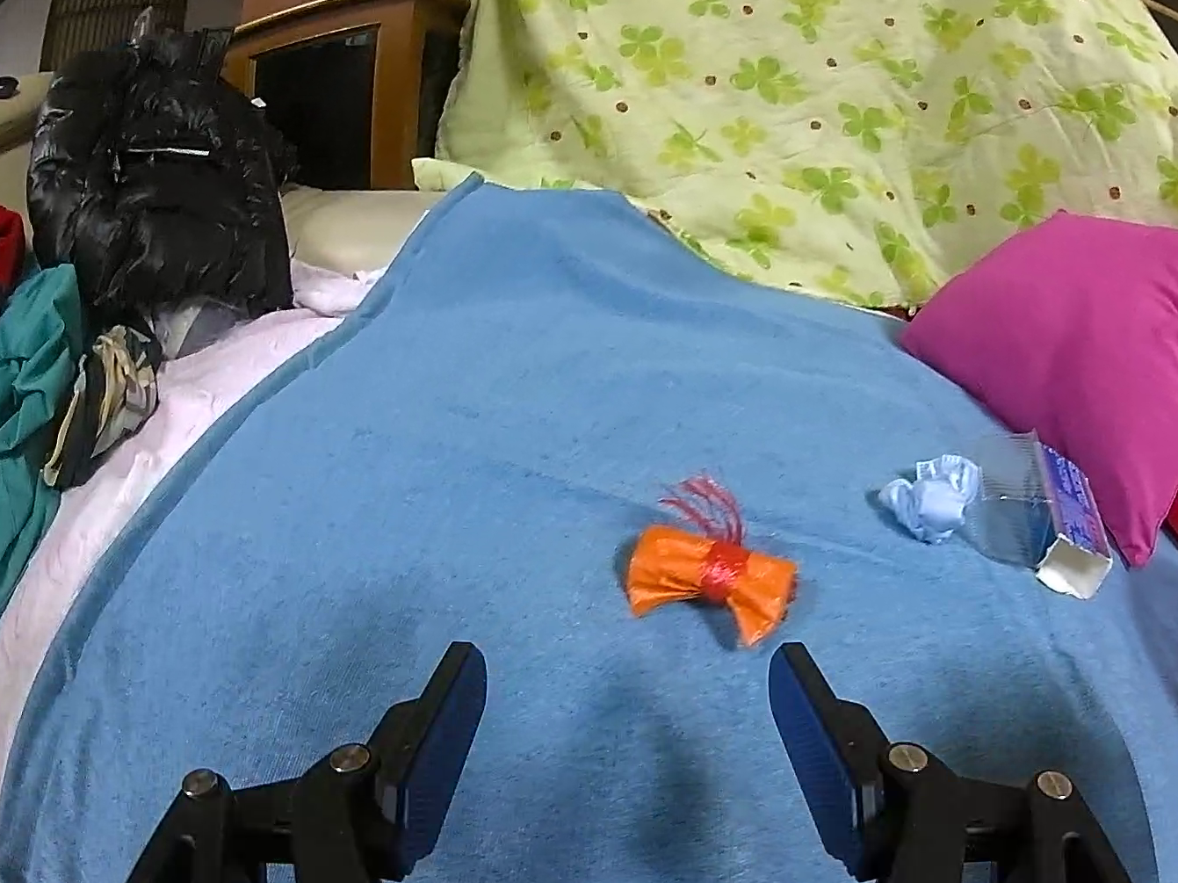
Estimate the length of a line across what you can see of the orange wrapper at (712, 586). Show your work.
Physical size: about 6.7 cm
Edges: (630, 563), (787, 607)
Apparent size = sqrt((787 - 630)^2 + (607 - 563)^2) = 163 px
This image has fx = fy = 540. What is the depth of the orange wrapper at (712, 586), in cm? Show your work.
Depth = focal length * physical size / apparent size = 540 * 6.7 / 163 = 22.2 cm
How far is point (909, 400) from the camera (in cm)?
41.1
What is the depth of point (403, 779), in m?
0.070
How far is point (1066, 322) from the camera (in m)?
0.336
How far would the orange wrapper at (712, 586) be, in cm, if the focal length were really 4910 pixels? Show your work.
Depth = focal length * physical size / apparent size = 4910 * 6.7 / 163 = 201.8 cm
